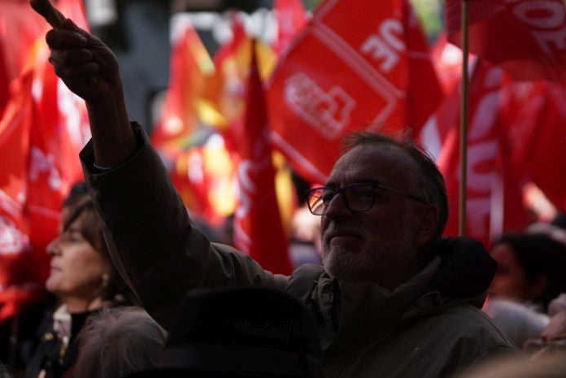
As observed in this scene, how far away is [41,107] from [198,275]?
5.38 meters

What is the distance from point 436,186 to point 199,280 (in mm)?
604

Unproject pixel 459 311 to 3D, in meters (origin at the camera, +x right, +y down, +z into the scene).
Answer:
(0.36, 0.25, 3.28)

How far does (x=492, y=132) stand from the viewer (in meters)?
8.09

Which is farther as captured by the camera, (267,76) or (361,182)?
(267,76)

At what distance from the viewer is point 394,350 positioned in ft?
10.6

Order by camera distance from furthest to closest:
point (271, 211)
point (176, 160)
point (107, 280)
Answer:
point (176, 160)
point (271, 211)
point (107, 280)

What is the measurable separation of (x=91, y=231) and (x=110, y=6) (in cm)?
1060

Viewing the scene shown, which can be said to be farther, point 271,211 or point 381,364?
point 271,211

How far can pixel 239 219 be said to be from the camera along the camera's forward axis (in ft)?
25.0

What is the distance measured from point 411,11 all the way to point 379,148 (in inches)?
176

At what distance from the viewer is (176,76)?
13.0m

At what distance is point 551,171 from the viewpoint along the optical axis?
1009cm

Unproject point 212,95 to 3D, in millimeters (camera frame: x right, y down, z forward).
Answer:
(-540, -721, 12518)

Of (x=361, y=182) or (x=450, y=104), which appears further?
(x=450, y=104)

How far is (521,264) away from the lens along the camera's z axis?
5793 mm

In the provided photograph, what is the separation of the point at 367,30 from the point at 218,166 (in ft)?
12.8

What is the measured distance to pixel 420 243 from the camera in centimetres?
350

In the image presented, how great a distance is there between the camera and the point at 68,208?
559 cm

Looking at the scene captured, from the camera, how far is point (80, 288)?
5.31 m

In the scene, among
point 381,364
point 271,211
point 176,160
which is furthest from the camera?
point 176,160

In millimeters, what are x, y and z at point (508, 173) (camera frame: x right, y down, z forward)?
(1253, -85, 8931)

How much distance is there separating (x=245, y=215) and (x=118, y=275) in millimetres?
2555
